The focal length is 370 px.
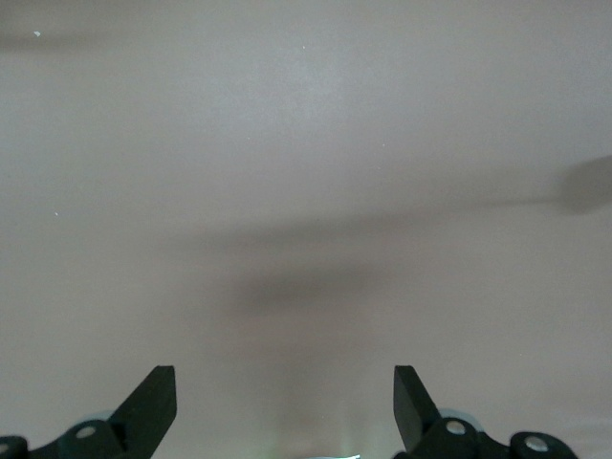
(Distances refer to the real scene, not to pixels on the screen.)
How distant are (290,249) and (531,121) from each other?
15.74 inches

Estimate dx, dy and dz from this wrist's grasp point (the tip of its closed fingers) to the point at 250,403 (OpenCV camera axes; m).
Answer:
(-0.093, 0.236, 0.485)

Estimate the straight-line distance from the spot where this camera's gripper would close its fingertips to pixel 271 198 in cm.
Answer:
40.8

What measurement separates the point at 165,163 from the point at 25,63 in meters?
0.218

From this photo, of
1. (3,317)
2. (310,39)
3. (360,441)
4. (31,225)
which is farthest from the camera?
(360,441)

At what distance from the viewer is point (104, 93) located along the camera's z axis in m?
0.507

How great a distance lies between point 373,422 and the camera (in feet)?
2.189

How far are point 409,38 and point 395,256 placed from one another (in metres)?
0.312

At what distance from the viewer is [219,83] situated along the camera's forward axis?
50.8 cm

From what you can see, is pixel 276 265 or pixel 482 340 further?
pixel 482 340

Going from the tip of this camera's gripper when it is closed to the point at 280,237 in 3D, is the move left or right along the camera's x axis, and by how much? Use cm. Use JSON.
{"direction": "left", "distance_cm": 3.3}

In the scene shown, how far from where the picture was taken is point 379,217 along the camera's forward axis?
0.566 m

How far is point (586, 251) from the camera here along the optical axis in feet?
1.934

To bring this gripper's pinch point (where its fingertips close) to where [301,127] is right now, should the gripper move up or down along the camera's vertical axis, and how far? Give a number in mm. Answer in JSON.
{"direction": "up", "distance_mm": 213}

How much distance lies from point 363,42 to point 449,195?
0.826ft

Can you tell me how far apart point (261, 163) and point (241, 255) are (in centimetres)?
14.5

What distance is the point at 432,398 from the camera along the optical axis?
655 millimetres

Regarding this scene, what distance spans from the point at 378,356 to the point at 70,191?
0.549 m

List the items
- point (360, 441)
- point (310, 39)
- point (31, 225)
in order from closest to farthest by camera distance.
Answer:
point (310, 39)
point (31, 225)
point (360, 441)

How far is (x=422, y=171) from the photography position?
0.549 metres

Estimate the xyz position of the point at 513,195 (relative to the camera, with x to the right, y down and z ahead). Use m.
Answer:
(0.311, -0.058, 0.562)

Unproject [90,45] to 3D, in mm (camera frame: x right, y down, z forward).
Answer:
(-292, -252, 491)

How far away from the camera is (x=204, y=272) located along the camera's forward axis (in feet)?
1.907

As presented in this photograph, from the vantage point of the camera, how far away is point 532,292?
23.88 inches

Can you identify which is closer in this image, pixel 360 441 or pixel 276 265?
pixel 276 265

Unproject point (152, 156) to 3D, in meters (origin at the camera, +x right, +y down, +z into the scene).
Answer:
(-0.225, -0.111, 0.532)
